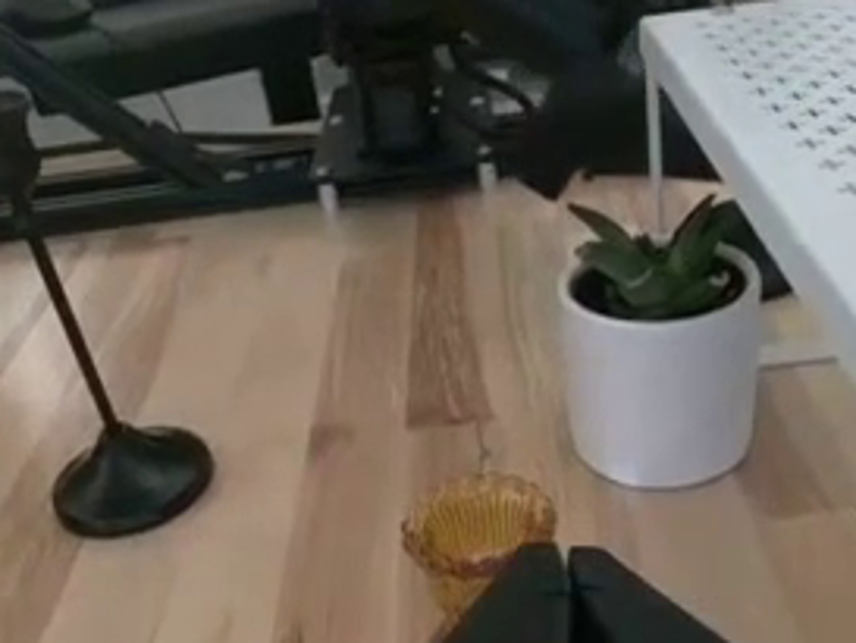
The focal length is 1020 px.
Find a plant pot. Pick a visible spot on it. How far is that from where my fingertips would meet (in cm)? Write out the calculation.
Where the fingertips would meet: pixel (567, 588), depth ≈ 10.9 cm
Plant pot: pixel (660, 374), depth ≈ 36.5 cm
Ahead = object depth - fingertip depth = 36.5 - 10.9 = 25.6 cm
Right of the fingertips ≈ 5.8 cm
Down from the fingertips ≈ -3.2 cm
Total distance = sqrt(ahead^2 + right^2 + down^2) = sqrt(25.6^2 + 5.8^2 + (-3.2)^2) = 26.4 cm
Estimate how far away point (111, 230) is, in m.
0.689
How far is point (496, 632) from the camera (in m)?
0.082
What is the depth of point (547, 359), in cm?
48.5
